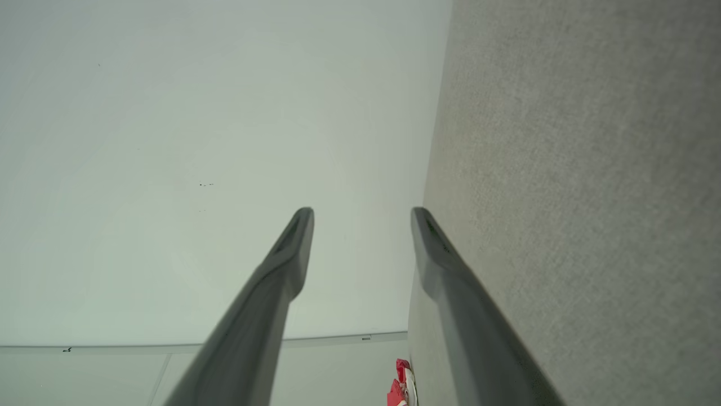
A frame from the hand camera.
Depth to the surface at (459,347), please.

6.5 cm.

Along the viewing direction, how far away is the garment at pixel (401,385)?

61.9 cm.

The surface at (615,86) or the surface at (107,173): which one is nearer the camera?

The surface at (615,86).

